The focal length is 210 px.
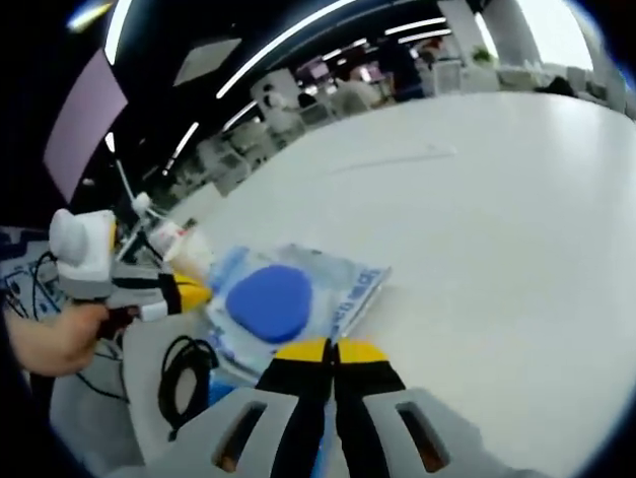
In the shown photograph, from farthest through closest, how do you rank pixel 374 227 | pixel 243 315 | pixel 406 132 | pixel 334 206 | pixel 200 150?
pixel 200 150, pixel 406 132, pixel 334 206, pixel 374 227, pixel 243 315

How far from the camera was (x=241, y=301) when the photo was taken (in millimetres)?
200

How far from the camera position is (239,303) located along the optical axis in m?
0.200

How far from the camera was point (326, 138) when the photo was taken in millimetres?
708

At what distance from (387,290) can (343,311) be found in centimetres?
4.1

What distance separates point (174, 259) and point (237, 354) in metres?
0.150

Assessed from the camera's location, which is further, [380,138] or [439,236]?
[380,138]

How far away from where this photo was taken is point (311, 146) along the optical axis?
70.3cm

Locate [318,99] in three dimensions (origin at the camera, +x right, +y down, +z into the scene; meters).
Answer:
(-0.023, -1.988, 2.617)

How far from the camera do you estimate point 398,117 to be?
0.542 metres

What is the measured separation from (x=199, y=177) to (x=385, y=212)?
5.011m

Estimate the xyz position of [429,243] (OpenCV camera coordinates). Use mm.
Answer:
(94, 3, 164)

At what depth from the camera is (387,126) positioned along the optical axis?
495mm

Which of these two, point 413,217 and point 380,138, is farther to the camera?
point 380,138

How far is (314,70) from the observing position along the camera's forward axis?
8.674ft

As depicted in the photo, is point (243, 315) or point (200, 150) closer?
point (243, 315)

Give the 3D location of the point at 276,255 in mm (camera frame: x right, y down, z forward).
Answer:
(-46, 18, 234)

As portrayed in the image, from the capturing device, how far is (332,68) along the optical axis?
2602 millimetres

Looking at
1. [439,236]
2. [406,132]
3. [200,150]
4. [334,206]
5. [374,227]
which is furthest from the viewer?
[200,150]

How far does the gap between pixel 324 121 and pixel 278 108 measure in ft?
2.725

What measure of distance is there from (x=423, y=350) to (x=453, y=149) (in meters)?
0.293

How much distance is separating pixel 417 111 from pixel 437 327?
2.120 feet

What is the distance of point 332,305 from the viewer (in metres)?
0.147
